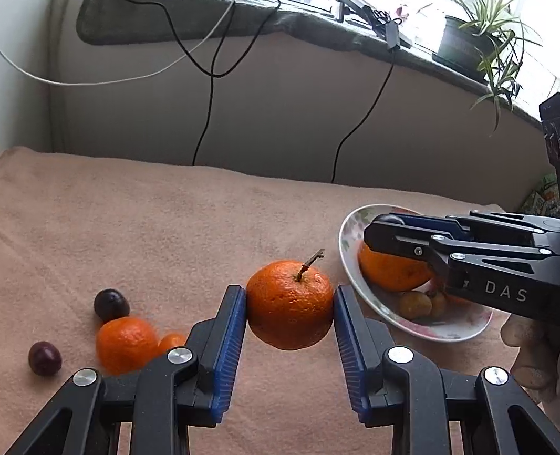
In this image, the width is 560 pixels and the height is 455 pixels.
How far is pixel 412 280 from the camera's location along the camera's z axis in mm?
254

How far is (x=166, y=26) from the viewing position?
36.0cm

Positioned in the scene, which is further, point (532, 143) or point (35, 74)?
point (532, 143)

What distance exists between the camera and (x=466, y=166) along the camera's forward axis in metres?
0.630

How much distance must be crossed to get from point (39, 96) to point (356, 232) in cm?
48.0

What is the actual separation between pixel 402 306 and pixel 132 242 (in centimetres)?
23.9

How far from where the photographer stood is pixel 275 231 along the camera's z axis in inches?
12.51

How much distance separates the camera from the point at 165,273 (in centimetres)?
24.7

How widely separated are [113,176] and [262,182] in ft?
0.565

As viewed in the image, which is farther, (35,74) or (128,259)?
(35,74)

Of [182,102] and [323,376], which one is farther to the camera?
[182,102]

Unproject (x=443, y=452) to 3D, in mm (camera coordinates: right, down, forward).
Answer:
(30, 43, 45)

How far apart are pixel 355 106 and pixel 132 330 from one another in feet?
1.512

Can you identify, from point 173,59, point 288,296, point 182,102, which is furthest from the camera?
point 182,102

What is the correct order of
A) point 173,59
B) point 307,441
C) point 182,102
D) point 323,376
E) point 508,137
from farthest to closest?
1. point 508,137
2. point 182,102
3. point 173,59
4. point 323,376
5. point 307,441

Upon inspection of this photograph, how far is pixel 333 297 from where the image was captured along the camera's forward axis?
0.119 m

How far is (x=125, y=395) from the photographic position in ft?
0.220

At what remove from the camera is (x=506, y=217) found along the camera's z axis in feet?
0.588

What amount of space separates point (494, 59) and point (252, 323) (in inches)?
23.89

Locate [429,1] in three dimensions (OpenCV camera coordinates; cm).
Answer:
(63.8, -95.9, 102.3)

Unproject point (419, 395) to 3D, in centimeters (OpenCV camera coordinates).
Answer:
(3.1, 3.9, 6.1)

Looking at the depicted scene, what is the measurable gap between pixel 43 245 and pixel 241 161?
13.68 inches

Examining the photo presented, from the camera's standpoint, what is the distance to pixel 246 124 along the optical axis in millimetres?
476
